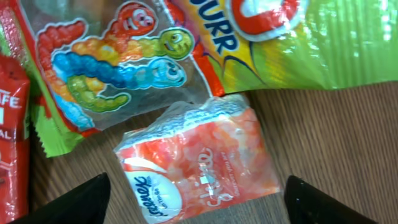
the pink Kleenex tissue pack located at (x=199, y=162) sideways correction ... 0.001 metres to the right
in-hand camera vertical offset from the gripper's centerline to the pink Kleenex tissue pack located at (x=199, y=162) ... 0.011 metres up
